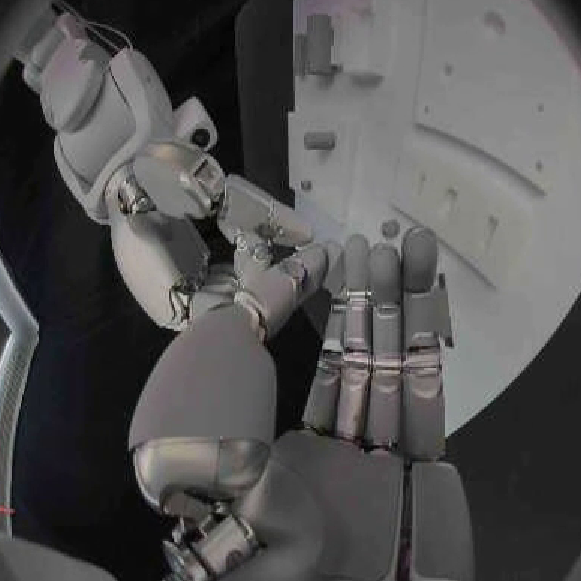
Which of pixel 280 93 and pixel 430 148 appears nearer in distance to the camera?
pixel 430 148

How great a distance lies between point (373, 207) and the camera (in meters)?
0.21

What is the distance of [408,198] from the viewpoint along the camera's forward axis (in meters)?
0.16

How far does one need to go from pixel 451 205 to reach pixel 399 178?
56 millimetres

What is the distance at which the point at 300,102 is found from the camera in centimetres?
26.1

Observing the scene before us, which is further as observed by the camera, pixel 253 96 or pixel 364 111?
pixel 253 96

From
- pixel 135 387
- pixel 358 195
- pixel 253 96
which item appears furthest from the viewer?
pixel 135 387

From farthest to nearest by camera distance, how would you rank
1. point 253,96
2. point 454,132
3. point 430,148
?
1. point 253,96
2. point 430,148
3. point 454,132

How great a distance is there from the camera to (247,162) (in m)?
0.59

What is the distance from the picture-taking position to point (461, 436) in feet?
0.50

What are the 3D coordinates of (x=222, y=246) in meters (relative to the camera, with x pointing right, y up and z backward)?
(-0.410, 0.218, -1.183)

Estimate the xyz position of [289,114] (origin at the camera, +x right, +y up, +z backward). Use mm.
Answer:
(-3, 223, -280)

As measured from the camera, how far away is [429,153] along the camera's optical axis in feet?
0.43

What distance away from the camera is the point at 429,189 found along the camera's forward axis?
0.14 m

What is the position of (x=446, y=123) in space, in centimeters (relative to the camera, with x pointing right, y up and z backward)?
(11.3, 10.2, -10.5)

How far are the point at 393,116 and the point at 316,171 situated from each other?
0.13 metres

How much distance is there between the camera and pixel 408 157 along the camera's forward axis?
0.484ft

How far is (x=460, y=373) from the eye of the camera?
0.481ft

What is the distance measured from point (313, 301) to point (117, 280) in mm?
1362

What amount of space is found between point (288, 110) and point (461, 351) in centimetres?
37.4

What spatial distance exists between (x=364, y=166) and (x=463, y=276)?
0.441ft

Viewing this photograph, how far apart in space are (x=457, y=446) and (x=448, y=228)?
0.20 meters

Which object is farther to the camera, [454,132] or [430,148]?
[430,148]
